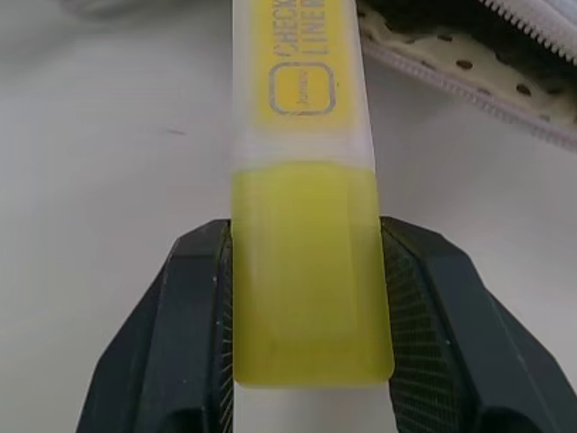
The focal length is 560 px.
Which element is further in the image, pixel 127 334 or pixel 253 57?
pixel 253 57

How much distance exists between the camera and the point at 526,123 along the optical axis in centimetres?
12.9

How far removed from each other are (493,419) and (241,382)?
37 millimetres

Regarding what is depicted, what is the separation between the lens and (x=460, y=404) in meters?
0.062

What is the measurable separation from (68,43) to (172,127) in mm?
52

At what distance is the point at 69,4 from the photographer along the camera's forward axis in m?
0.187

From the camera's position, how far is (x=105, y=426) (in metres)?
0.059

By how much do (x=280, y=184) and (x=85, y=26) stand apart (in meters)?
0.129

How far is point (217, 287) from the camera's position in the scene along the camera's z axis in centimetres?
7.1

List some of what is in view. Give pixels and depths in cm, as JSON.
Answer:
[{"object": "highlighter", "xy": [302, 106], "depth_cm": 9.8}]

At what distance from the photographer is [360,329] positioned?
3.32 inches

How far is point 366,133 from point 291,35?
2.4 centimetres

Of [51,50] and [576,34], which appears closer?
[576,34]

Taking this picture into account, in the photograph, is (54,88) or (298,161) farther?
(54,88)

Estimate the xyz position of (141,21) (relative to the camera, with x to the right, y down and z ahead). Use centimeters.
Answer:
(-5.2, -6.9, 19.0)

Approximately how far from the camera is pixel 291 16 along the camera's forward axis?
0.105 metres

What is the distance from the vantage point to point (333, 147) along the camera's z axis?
95 mm

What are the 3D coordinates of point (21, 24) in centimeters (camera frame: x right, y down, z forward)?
(-9.0, -6.5, 17.9)
